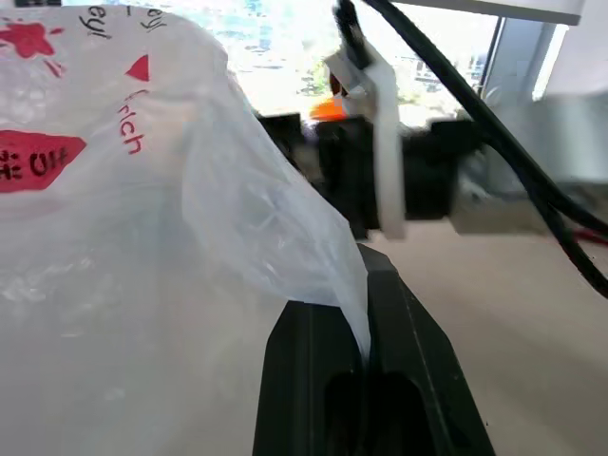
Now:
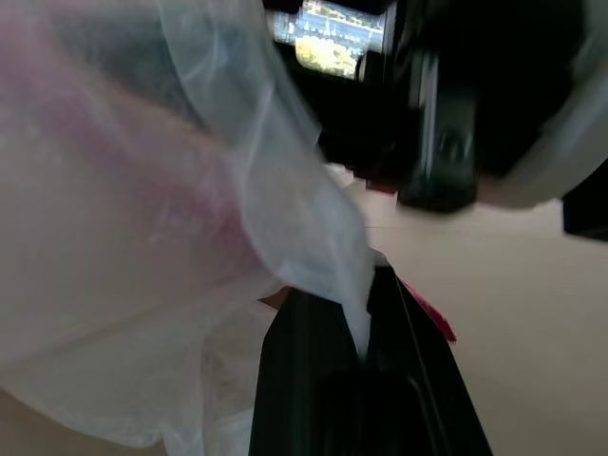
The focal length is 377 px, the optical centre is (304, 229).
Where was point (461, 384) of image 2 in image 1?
on the gripper
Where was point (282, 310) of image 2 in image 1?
on the gripper
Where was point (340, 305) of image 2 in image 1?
on the gripper
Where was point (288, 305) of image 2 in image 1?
on the gripper
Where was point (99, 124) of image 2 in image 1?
out of view
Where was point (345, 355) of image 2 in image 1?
on the gripper
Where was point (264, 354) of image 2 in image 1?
on the gripper
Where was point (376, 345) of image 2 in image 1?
on the gripper
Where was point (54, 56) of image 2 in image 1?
out of view
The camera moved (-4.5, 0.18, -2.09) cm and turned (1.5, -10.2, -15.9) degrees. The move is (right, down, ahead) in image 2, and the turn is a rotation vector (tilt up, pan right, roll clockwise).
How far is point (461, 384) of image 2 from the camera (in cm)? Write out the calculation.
Same point in image 1: it moves with the camera, so can't triangulate
Depth by eye ≈ 5.8 cm
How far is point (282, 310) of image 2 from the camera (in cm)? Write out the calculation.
Same point in image 1: it moves with the camera, so can't triangulate
Depth by eye ≈ 6.9 cm
